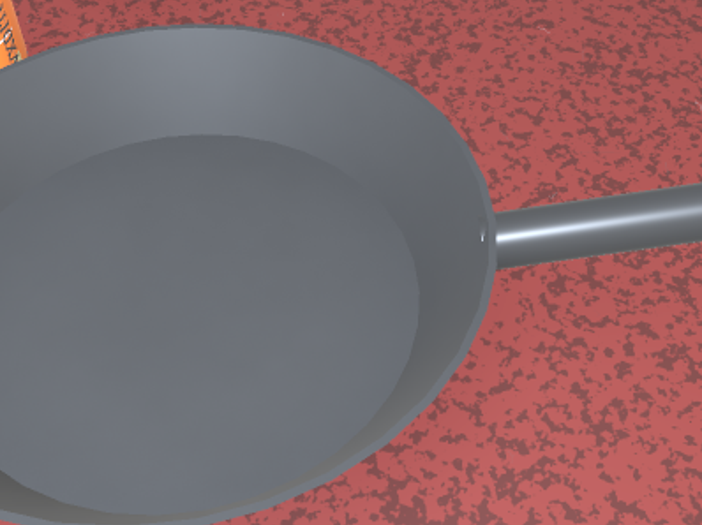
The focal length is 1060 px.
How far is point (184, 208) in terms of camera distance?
452mm

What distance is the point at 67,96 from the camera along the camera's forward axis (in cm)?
46.3

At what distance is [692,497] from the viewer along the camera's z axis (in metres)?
0.37

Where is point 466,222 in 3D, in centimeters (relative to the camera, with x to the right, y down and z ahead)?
(4.4, -1.5, 40.3)

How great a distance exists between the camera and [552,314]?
418mm

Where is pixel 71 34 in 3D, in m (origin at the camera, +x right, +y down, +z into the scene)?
(-0.139, -0.114, 0.535)

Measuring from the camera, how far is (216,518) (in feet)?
1.04

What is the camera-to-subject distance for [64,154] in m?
0.47

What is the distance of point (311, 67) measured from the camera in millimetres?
461

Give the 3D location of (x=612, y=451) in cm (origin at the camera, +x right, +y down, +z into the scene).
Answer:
(9.4, 6.8, 37.8)

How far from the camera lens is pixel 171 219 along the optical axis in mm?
448

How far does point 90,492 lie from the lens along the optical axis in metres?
0.37
